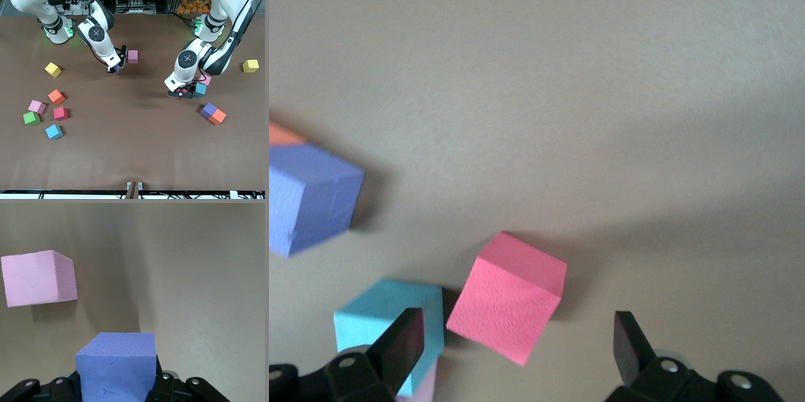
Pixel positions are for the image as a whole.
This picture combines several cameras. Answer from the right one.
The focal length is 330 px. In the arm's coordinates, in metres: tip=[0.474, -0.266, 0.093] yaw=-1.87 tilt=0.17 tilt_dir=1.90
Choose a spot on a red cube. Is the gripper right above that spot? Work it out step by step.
Red cube: at (508, 296)
Where the gripper would land: (532, 291)
Gap right in the picture ~ -0.016 m
Gap up in the picture ~ -0.005 m
Picture right, in the arm's axes = (cos(yaw), sin(yaw)) = (cos(-1.87), sin(-1.87)) = (-0.295, -0.956)
Picture up, in the arm's axes = (-sin(yaw), cos(yaw)) = (0.956, -0.295)
Move = gap right * picture right + gap up * picture up = -0.016 * (-0.295, -0.956) + (-0.005) * (0.956, -0.295) = (0.000, 0.017) m
Target = tip + move = (0.474, -0.266) + (0.000, 0.017) = (0.474, -0.249) m
Distance to move = sqrt(0.000**2 + 0.017**2) = 0.017 m
Lined up (within 0.02 m)? 0.017 < 0.02, so yes
